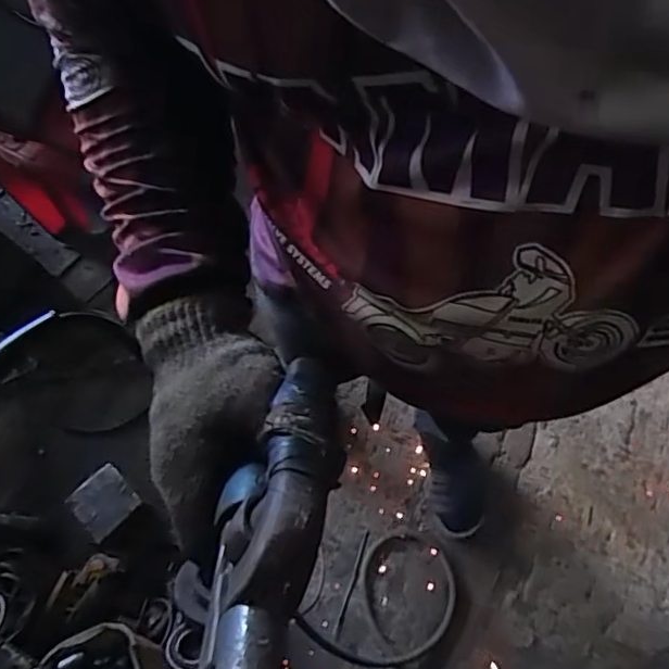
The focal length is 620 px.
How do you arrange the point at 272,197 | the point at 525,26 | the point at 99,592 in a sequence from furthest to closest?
the point at 99,592
the point at 272,197
the point at 525,26

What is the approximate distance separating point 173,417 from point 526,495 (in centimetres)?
105.3

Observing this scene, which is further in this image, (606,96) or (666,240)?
(666,240)

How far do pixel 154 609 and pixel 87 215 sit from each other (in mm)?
761

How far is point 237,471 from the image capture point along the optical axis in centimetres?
31.2

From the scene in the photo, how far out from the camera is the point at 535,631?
115.0 cm

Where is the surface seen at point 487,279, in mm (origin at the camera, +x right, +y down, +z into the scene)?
(64, -24, 266)

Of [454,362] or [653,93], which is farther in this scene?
[454,362]

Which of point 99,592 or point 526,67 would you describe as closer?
point 526,67

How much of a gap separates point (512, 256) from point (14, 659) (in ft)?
0.99

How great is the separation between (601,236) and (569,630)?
1.10 m

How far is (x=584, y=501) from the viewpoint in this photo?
1.23m

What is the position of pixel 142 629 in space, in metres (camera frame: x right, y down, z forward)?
(-0.318, 0.485, 1.048)

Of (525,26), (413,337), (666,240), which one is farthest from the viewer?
(413,337)

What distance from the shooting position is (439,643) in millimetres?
1132

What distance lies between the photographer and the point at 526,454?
1257mm

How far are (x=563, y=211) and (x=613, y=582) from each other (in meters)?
1.14

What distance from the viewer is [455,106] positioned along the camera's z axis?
0.23 meters

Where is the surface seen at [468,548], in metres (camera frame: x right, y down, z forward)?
(0.247, 0.395, 1.202)

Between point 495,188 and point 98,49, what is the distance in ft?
0.74

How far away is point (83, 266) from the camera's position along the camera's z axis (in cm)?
130.1

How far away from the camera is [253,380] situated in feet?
1.04

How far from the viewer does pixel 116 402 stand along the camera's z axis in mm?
1230
